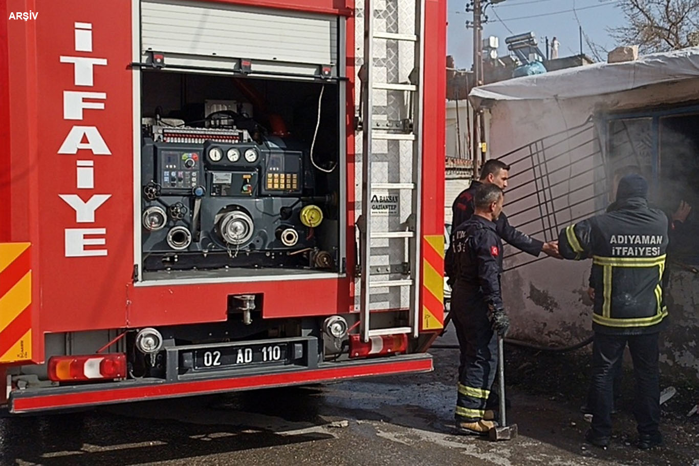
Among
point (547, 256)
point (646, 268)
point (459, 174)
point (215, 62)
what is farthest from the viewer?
point (459, 174)

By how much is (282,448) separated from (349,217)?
159 centimetres

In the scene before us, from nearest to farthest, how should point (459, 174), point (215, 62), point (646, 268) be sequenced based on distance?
1. point (215, 62)
2. point (646, 268)
3. point (459, 174)

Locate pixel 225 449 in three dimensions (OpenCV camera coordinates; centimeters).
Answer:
(-80, 140, 505)

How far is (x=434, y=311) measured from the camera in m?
4.89

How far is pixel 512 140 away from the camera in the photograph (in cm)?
757

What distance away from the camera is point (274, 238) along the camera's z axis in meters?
5.13

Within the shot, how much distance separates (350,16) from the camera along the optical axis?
15.2 ft

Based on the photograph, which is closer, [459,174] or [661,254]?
[661,254]

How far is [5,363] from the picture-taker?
389cm

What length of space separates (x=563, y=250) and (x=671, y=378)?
5.63 feet

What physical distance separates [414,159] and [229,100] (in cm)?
143

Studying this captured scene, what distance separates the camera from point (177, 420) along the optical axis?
226 inches

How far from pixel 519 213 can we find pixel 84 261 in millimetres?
4573

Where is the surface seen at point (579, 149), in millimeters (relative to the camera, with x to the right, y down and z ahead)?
(2067, -752, 7039)

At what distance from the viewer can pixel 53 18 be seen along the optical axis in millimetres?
3943

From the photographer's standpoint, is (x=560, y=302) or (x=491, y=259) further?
(x=560, y=302)

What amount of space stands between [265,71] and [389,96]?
30.4 inches

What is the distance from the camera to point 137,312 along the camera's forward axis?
424 centimetres

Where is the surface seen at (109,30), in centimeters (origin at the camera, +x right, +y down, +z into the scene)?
(-125, -105, 407)

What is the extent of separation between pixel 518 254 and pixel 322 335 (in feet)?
10.8

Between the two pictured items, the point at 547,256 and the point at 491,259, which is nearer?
the point at 491,259

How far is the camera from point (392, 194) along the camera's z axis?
15.7 ft
